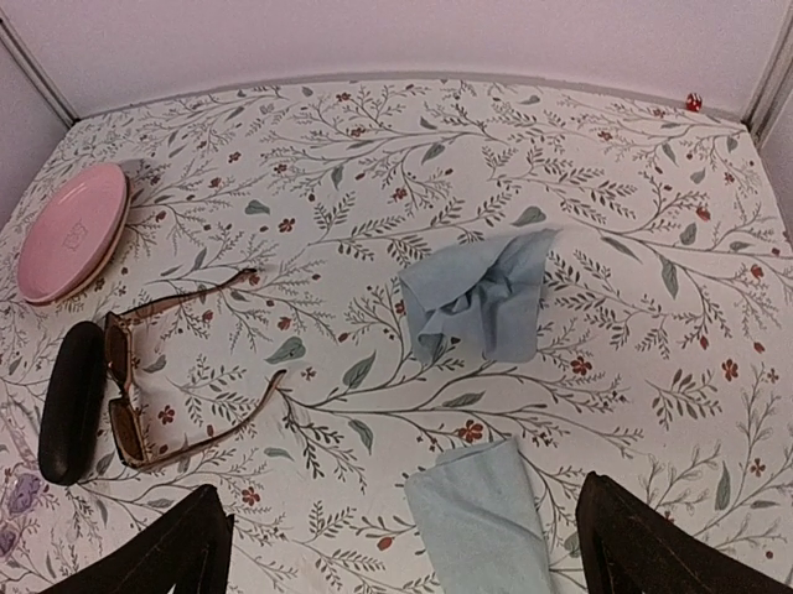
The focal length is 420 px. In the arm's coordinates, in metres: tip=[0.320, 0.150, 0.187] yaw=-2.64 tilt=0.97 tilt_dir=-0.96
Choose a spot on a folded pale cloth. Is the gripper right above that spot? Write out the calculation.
Folded pale cloth: at (483, 520)
Going straight down, the gripper lands at: (446, 512)
Gap right in the picture ≈ 0.024 m
Gap up in the picture ≈ -0.008 m
Picture right, in the arm's axes = (cos(yaw), sin(yaw)) = (cos(-2.64), sin(-2.64)) = (-0.877, -0.481)
Picture up, in the arm's axes = (-sin(yaw), cos(yaw)) = (0.481, -0.877)
Move = gap right · picture right + gap up · picture up = 0.024 · (-0.877, -0.481) + (-0.008) · (0.481, -0.877) = (-0.025, -0.005) m
New position = tip + move = (0.320, 0.150) + (-0.025, -0.005) = (0.295, 0.145) m
Distance to move = √((-0.025)² + (-0.005)²) = 0.025 m
Lined up (within 0.02 m)? 0.025 ≥ 0.02, so no
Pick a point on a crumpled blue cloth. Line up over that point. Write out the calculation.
Crumpled blue cloth: at (478, 297)
Going straight down, the gripper lands at: (446, 512)
Gap right in the picture ≈ 0.033 m
Gap up in the picture ≈ 0.143 m
Picture right, in the arm's axes = (cos(yaw), sin(yaw)) = (cos(-2.64), sin(-2.64)) = (-0.877, -0.481)
Picture up, in the arm's axes = (-sin(yaw), cos(yaw)) = (0.481, -0.877)
Move = gap right · picture right + gap up · picture up = 0.033 · (-0.877, -0.481) + 0.143 · (0.481, -0.877) = (0.040, -0.141) m
New position = tip + move = (0.320, 0.150) + (0.040, -0.141) = (0.360, 0.009) m
Distance to move = √(0.040² + (-0.141)²) = 0.147 m
Lined up to begin with (within 0.02 m)? 0.147 ≥ 0.02, so no
